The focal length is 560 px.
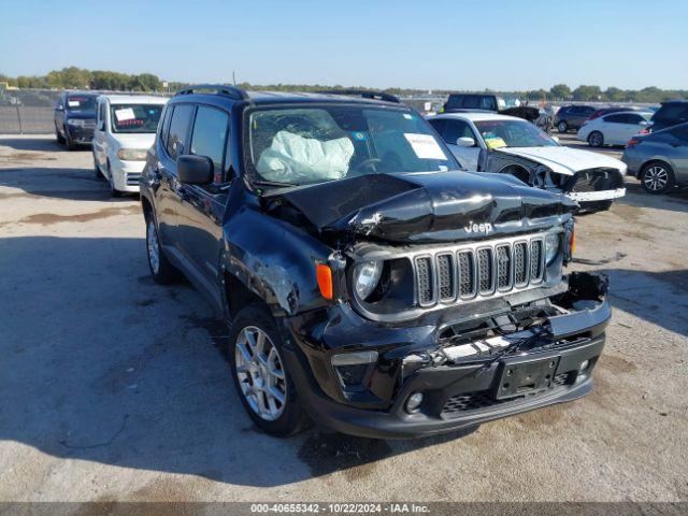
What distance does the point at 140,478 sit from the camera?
3057mm

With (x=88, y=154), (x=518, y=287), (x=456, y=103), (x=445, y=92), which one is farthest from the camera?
(x=445, y=92)

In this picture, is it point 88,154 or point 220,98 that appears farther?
point 88,154

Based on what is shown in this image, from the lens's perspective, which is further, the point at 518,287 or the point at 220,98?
the point at 220,98

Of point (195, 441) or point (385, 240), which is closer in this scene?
point (385, 240)

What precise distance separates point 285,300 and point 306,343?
0.27 metres

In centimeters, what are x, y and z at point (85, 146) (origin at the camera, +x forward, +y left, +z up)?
(1927, 889, 383)

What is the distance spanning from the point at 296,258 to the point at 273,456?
1209 mm

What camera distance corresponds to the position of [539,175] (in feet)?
29.7

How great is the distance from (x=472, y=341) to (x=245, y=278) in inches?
52.5

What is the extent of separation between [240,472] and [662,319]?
4.27m

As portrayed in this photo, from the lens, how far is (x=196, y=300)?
570 centimetres

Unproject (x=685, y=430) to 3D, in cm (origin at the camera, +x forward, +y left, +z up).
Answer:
(355, -217, -109)

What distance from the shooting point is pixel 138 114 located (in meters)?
11.6

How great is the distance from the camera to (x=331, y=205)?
116 inches

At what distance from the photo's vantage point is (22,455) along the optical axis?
3.25 meters

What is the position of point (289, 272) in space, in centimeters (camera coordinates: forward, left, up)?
(289, 28, -7)

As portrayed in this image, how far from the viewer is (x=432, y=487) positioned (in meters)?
3.00

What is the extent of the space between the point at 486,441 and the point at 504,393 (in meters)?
0.75

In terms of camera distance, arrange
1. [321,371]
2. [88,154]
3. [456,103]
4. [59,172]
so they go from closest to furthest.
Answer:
[321,371]
[59,172]
[88,154]
[456,103]

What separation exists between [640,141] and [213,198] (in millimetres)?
11906

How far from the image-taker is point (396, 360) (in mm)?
2639

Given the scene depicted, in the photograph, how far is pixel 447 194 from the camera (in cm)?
295
